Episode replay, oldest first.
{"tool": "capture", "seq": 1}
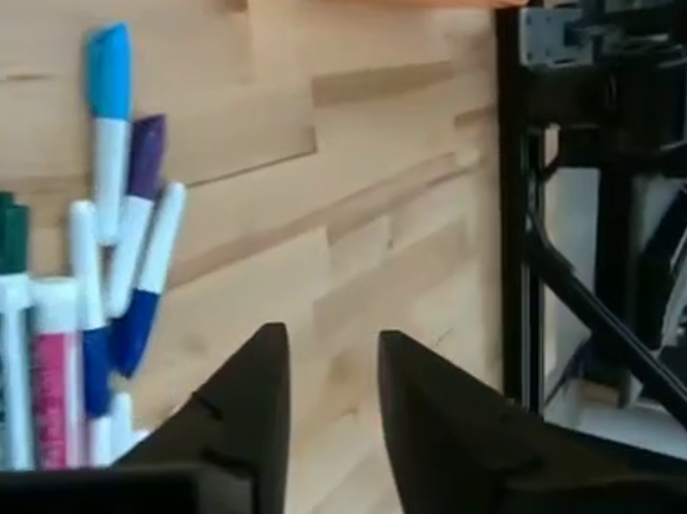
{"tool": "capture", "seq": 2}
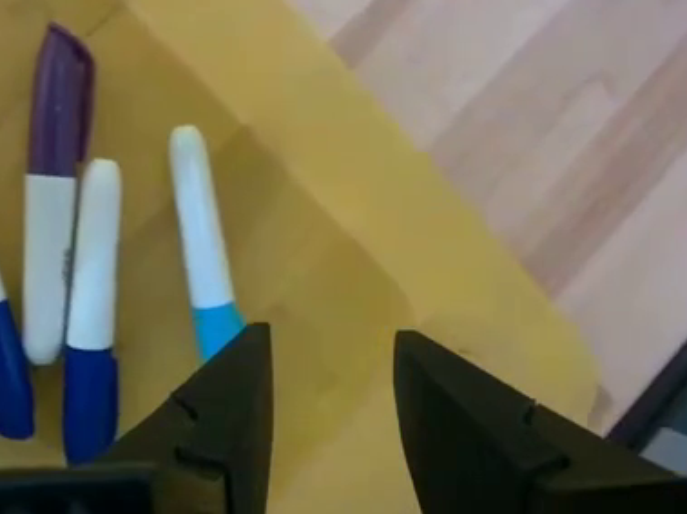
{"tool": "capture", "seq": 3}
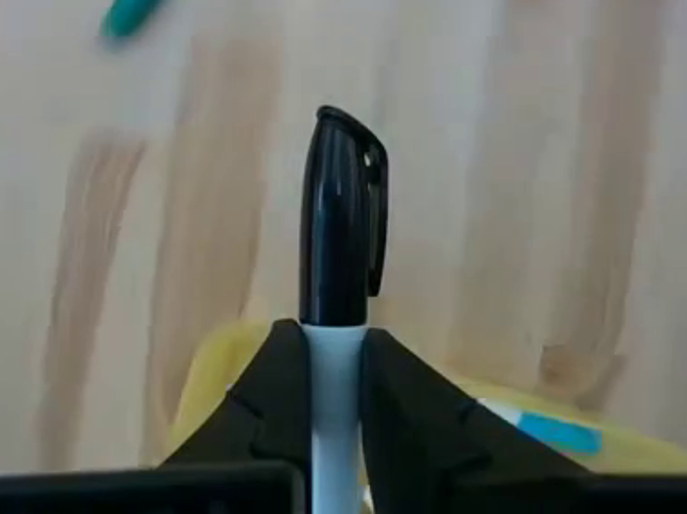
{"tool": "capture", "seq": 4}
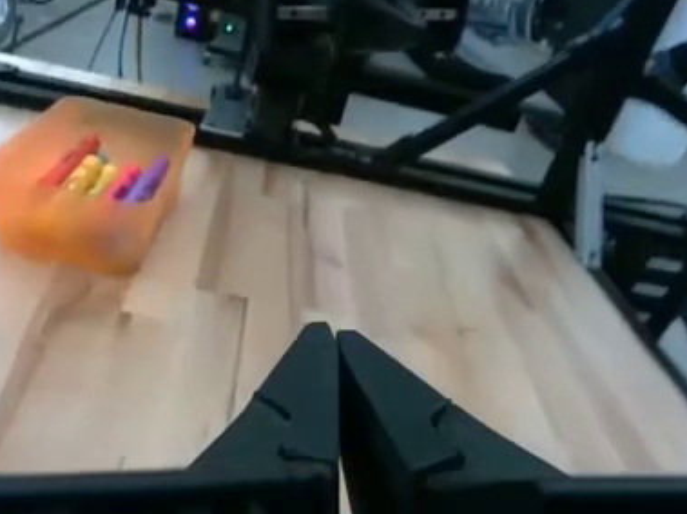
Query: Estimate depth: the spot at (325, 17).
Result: Estimated at 47.0 cm.
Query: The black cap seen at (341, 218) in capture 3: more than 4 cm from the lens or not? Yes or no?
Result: Yes
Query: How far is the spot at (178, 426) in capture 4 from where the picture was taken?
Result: 33.4 cm, roughly.
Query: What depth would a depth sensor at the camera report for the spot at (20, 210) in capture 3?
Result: Around 25.1 cm.
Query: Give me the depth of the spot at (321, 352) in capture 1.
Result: Around 34.8 cm.
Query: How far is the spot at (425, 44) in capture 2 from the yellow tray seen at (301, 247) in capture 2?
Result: It's about 7.6 cm.
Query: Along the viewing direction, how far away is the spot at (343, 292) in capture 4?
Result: It's about 49.7 cm away.
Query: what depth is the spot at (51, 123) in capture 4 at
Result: Estimated at 50.8 cm.
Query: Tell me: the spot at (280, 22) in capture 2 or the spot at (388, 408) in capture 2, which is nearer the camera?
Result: The spot at (280, 22) in capture 2.
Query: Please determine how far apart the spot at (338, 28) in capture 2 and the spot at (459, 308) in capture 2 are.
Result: 10.1 cm
